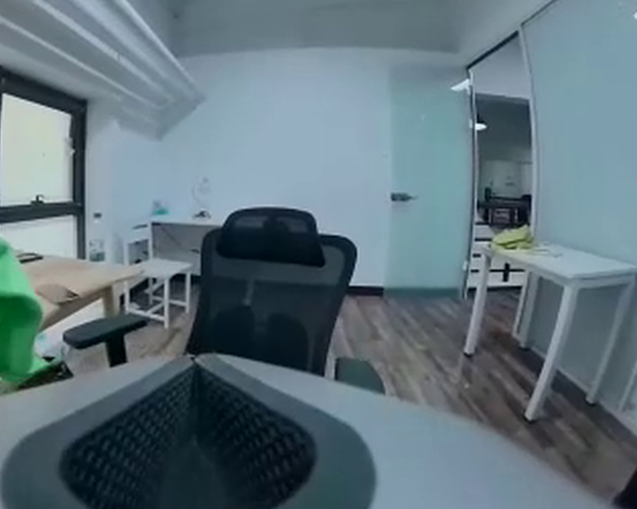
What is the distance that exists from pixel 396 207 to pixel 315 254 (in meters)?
2.310

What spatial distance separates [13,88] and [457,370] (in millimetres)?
3254

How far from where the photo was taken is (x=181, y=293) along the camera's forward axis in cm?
265.1

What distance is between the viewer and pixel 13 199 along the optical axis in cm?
119.0

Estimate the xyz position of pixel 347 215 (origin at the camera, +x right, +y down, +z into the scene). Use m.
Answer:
(0.286, -0.361, 3.027)

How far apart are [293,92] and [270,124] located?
0.394 metres

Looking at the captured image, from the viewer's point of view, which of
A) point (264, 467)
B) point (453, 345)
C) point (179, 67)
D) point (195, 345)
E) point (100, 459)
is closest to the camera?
point (100, 459)

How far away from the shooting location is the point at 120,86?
1.791m

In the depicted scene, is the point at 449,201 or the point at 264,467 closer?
the point at 264,467

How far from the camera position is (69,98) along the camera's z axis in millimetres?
1537

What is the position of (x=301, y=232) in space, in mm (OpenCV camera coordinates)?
(-50, -66, 939)

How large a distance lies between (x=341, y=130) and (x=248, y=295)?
7.744 ft

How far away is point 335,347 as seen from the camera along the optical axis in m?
2.185

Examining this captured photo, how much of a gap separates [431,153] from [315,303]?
2610 mm

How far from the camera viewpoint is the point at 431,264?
3252 mm

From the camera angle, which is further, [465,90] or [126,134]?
[465,90]

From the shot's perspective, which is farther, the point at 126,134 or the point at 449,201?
the point at 449,201

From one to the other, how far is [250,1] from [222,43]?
0.586 m

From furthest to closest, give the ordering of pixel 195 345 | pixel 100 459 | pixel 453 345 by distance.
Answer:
pixel 453 345 → pixel 195 345 → pixel 100 459

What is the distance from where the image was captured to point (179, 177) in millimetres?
2762

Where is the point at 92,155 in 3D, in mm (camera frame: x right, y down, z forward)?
(-1716, -768, 1833)

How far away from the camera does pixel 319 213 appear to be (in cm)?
298.5

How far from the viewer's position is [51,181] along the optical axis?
1527 millimetres
